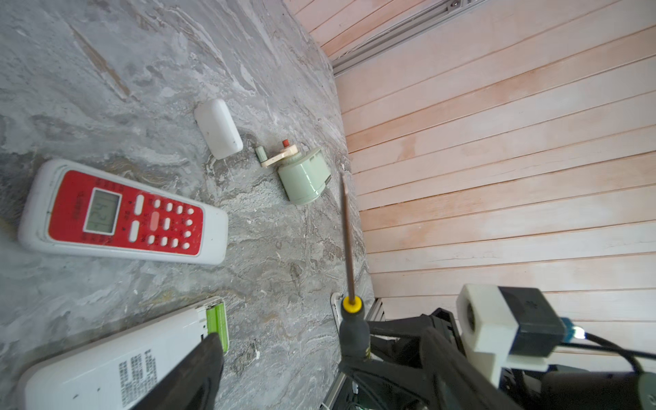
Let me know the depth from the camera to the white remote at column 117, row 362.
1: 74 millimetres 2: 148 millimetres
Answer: 2
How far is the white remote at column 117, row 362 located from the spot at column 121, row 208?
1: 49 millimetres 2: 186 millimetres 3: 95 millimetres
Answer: 3
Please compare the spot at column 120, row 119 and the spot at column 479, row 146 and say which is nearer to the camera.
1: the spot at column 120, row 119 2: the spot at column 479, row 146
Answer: 1
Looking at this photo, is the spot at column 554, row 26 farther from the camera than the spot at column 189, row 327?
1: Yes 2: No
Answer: 1
